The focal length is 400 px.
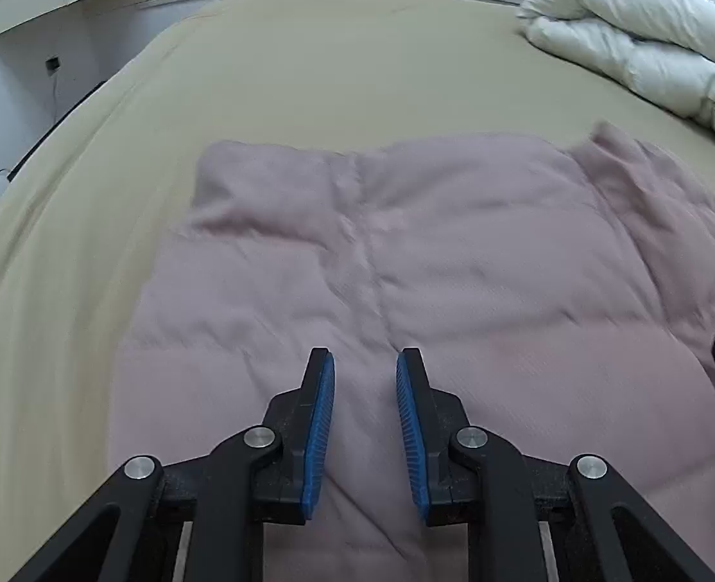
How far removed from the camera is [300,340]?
0.147m

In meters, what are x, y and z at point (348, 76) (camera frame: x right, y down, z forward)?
(-0.013, -0.282, 0.472)

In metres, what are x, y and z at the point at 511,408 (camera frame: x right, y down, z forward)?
(0.053, 0.041, 0.127)

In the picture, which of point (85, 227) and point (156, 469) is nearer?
point (156, 469)

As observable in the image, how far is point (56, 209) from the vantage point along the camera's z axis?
293 mm

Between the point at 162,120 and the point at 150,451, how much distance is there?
40.6cm

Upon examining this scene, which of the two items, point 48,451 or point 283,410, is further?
point 48,451

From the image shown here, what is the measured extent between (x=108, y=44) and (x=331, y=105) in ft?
6.500

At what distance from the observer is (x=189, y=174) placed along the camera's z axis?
0.321 meters

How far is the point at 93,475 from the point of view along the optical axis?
14.4cm

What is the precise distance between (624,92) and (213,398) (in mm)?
857

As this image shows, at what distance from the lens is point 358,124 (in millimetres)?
383

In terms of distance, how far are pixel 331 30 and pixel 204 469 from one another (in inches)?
30.15

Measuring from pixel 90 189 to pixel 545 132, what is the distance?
1.659 feet

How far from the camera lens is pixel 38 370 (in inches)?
7.51

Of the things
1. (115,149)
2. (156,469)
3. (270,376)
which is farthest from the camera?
(115,149)

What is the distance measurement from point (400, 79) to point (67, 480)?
54.1cm

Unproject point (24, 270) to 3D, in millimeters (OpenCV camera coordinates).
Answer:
(-281, -12, 247)

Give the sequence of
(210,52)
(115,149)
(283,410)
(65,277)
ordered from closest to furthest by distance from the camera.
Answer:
(283,410) < (65,277) < (115,149) < (210,52)

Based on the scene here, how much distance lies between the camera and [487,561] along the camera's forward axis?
0.050m

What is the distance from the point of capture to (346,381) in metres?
0.136

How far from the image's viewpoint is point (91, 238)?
269 millimetres

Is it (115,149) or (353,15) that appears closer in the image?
(115,149)
